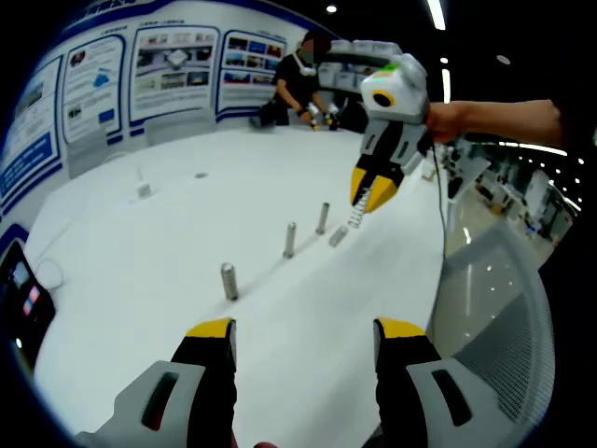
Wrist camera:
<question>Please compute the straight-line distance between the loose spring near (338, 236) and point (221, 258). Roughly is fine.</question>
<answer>196 millimetres.</answer>
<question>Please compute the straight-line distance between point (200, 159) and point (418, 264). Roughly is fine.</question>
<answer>697 millimetres.</answer>
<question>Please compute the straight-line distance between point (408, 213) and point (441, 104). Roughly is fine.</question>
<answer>336 millimetres.</answer>
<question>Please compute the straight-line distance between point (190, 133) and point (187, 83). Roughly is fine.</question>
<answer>1215 millimetres.</answer>
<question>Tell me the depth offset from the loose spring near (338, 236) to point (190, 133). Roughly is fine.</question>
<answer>530 millimetres.</answer>
